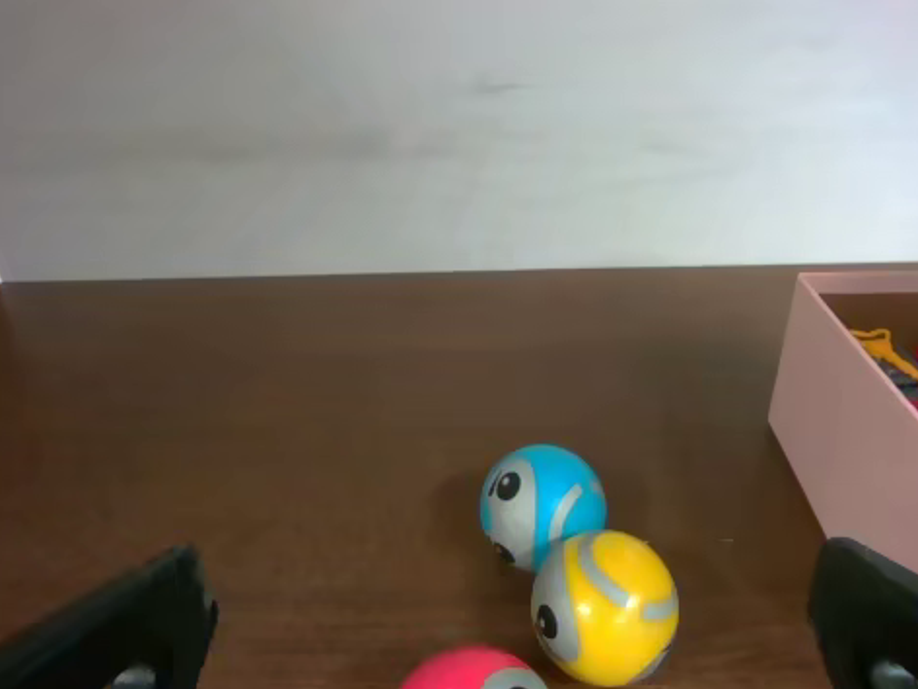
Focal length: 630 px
Prompt: Which lateral side of the fingertips, as seen in the photo, is the blue ball at column 543, row 499 on?
A: left B: right
Response: B

Prompt: Which direction must the yellow ball at column 603, row 590 be moved, horizontally, to be centred in the photograph?
A: left B: right
Response: A

